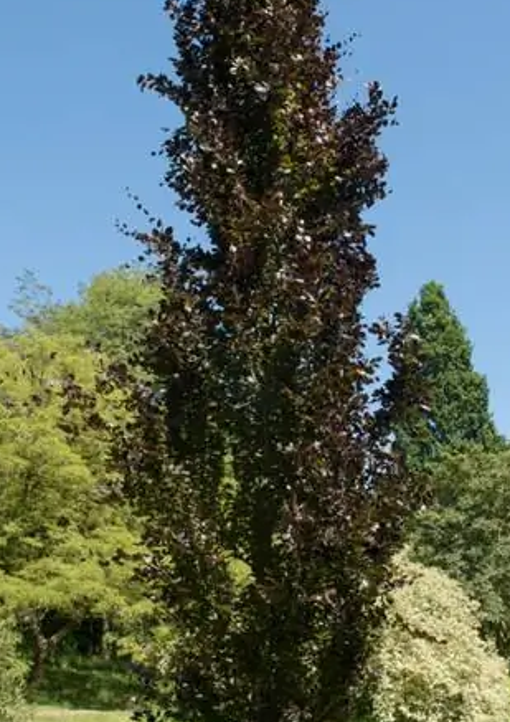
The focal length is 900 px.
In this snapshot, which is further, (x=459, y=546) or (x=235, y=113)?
(x=459, y=546)

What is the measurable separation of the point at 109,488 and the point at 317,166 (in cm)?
522

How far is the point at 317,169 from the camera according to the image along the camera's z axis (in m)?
12.5

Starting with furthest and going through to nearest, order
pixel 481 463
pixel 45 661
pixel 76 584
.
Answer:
pixel 481 463 > pixel 45 661 > pixel 76 584

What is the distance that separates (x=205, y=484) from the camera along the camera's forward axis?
12.3 meters

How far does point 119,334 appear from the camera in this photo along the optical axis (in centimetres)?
4318

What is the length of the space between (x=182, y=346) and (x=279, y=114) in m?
3.45

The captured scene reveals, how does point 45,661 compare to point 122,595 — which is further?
point 45,661

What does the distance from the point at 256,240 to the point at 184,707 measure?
611 cm

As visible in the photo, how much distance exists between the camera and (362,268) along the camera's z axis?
12603mm

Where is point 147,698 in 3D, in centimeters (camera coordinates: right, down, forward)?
(-144, 452, 1246)

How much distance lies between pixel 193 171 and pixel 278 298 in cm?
221

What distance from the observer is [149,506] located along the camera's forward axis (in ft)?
38.6

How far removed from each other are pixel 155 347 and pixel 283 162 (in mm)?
3080

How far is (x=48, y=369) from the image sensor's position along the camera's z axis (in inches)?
1050

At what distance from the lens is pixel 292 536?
10.8m

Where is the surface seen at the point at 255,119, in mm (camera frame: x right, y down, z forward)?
(1, -3457, 12790)

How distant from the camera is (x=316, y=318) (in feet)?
37.4

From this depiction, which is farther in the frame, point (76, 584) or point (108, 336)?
point (108, 336)

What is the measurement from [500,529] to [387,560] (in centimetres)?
2233

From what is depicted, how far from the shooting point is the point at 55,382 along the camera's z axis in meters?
23.2

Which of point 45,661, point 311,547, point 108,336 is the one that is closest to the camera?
point 311,547

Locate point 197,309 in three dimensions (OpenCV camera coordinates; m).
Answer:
(-0.78, -0.70, 12.28)
